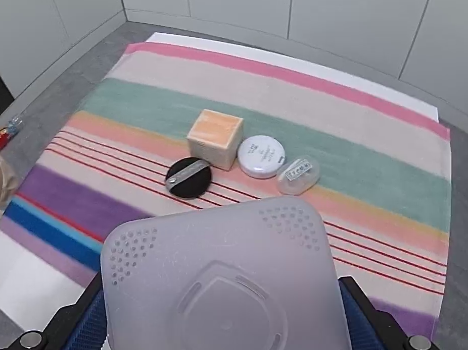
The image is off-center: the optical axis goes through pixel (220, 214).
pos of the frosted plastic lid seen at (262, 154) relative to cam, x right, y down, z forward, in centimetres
(4.7, -4.7, 36.6)
